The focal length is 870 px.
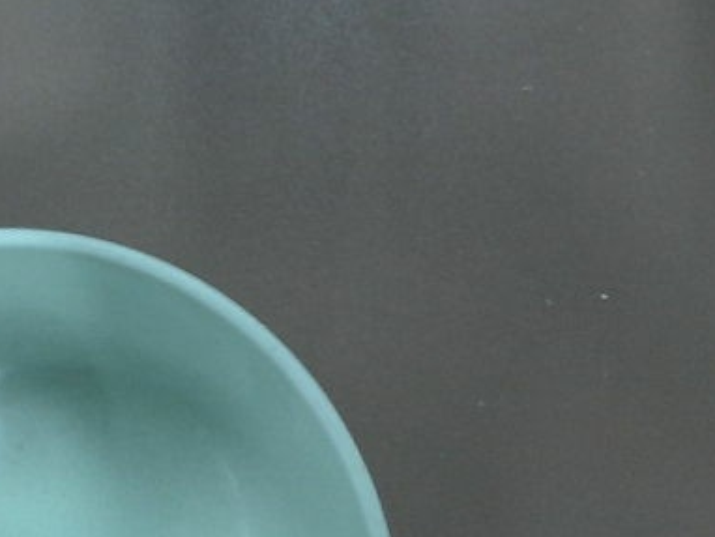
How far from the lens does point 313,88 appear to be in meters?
0.206

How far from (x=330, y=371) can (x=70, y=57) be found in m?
0.098

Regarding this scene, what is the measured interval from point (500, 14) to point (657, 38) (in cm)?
3.8

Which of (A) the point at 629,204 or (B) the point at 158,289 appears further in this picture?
(A) the point at 629,204

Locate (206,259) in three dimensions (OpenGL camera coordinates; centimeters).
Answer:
(-3.6, 0.2, -20.2)

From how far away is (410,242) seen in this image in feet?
0.675

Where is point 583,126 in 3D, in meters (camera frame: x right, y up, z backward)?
(0.053, 0.034, -0.210)

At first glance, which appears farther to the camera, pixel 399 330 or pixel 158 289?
pixel 399 330

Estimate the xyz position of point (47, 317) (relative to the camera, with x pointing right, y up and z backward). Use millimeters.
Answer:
(-63, -10, -171)

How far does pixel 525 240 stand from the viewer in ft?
0.681

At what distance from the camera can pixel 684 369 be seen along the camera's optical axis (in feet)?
0.683

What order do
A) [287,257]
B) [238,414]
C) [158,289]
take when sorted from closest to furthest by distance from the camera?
[158,289]
[238,414]
[287,257]

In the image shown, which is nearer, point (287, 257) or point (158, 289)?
point (158, 289)

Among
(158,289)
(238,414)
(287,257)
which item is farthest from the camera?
(287,257)

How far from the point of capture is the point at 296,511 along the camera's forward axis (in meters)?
0.172

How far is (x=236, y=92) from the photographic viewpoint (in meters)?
0.205

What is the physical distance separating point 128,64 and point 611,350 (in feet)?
0.435

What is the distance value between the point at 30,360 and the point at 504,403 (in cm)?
10.8

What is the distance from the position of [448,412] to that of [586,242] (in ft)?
0.170

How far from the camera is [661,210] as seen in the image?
0.210 meters

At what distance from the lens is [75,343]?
182 mm

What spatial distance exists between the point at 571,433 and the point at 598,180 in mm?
60

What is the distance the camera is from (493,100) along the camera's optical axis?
20.9 centimetres
